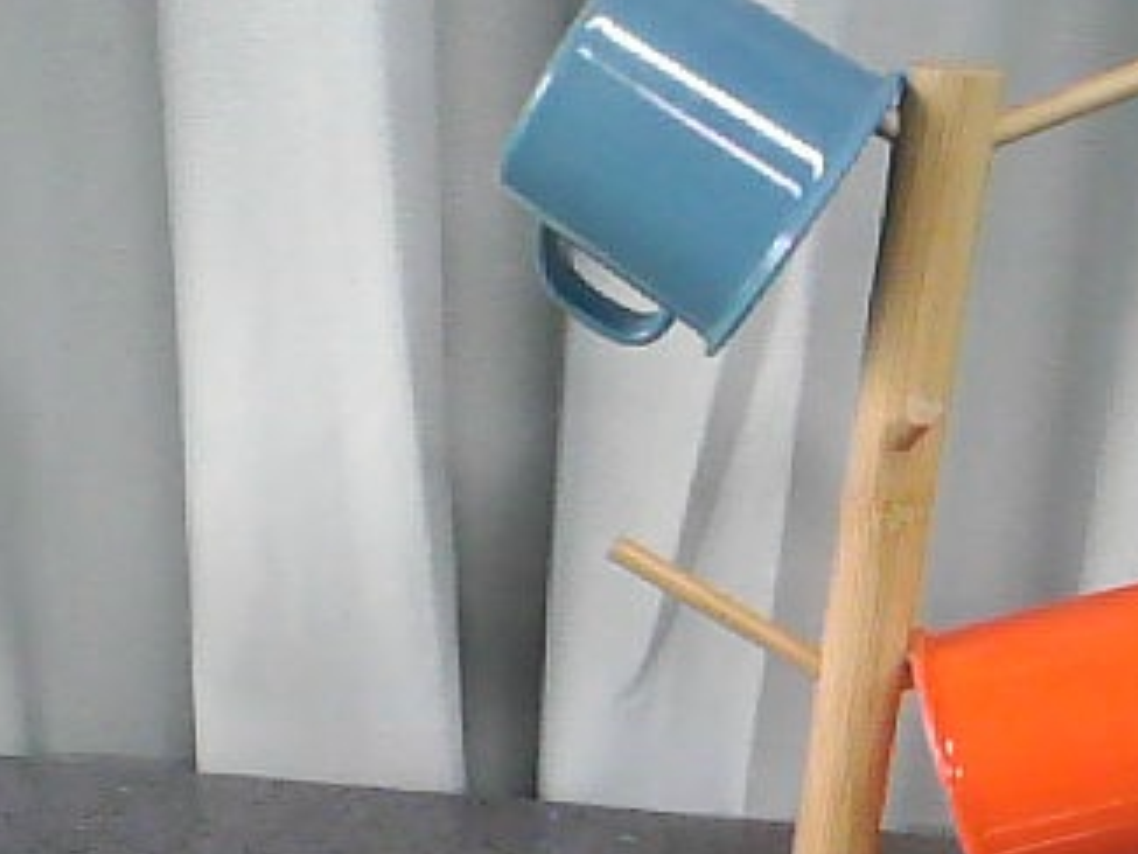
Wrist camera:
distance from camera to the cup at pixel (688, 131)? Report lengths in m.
about 0.370 m
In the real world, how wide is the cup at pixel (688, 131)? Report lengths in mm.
about 67 mm
